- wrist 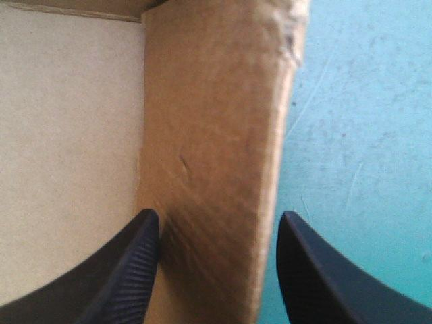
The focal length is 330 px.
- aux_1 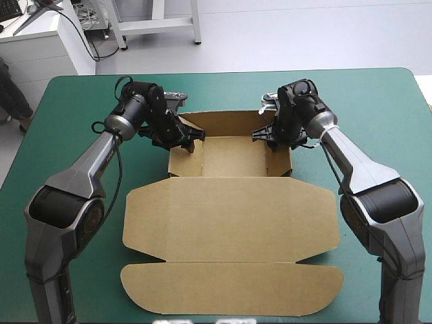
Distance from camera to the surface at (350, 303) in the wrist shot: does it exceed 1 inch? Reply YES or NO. YES
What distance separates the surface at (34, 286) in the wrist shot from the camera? Approximately 7.2 inches.
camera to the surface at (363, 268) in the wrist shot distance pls Somewhere near 7.4 inches.
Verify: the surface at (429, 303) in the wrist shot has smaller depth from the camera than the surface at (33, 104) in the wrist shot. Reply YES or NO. NO
